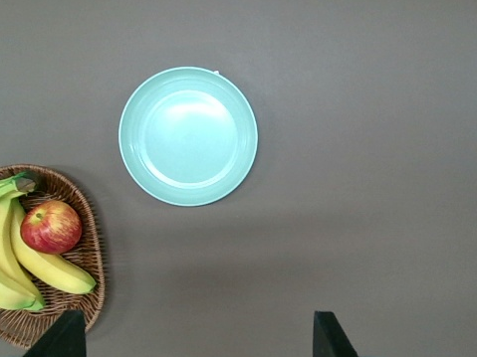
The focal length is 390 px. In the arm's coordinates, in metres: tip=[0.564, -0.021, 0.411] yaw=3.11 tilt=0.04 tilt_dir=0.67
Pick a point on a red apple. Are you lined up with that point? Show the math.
Red apple: at (53, 226)
Spot straight below the gripper: (226, 185)
Offset right in the picture ≈ -0.237 m
Offset up in the picture ≈ -0.047 m
Picture right, in the arm's axes = (cos(yaw), sin(yaw)) = (cos(3.11), sin(3.11)) = (-1.000, 0.032)
Picture up, in the arm's axes = (-sin(yaw), cos(yaw)) = (-0.032, -1.000)
Move = offset right * picture right + offset up * picture up = -0.237 * (-1.000, 0.032) + (-0.047) * (-0.032, -1.000) = (0.239, 0.039) m
Goal = tip + move = (0.564, -0.021) + (0.239, 0.039) = (0.803, 0.018) m
Length of the move = sqrt(0.239^2 + 0.039^2) = 0.242 m
Lined up (within 0.02 m)? 0.242 >= 0.02, so no
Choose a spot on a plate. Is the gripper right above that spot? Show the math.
Plate: at (187, 131)
Spot straight below the gripper: (226, 185)
Offset right in the picture ≈ -0.057 m
Offset up in the picture ≈ 0.078 m
Picture right, in the arm's axes = (cos(yaw), sin(yaw)) = (cos(3.11), sin(3.11)) = (-1.000, 0.032)
Picture up, in the arm's axes = (-sin(yaw), cos(yaw)) = (-0.032, -1.000)
Move = offset right * picture right + offset up * picture up = -0.057 * (-1.000, 0.032) + 0.078 * (-0.032, -1.000) = (0.055, -0.080) m
Goal = tip + move = (0.564, -0.021) + (0.055, -0.080) = (0.619, -0.101) m
Length of the move = sqrt(0.055^2 + (-0.080)^2) = 0.097 m
Lined up (within 0.02 m)? 0.097 >= 0.02, so no
